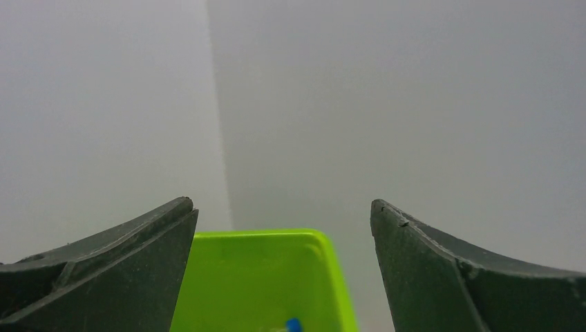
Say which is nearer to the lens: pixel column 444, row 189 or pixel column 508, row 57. Pixel column 508, row 57.
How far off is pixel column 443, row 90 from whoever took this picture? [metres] Roughly 0.471 m.
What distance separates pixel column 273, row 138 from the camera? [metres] Roughly 0.615 m.
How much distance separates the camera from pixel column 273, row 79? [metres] Roughly 0.573 m.
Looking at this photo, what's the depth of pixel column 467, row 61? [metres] Roughly 0.445 m.
